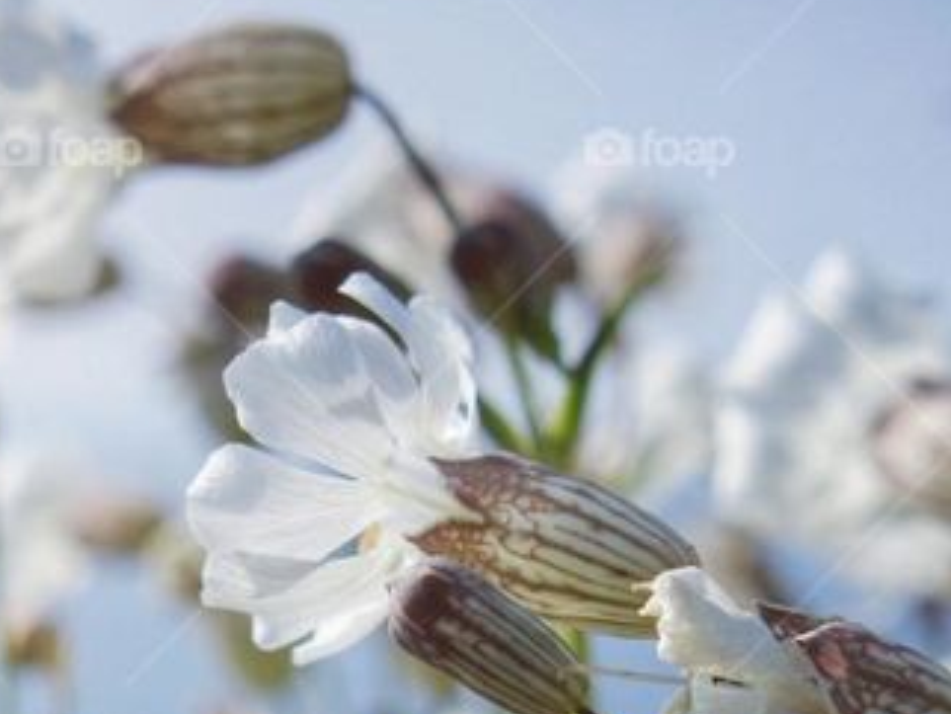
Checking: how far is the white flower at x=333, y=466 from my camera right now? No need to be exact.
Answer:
8 inches.
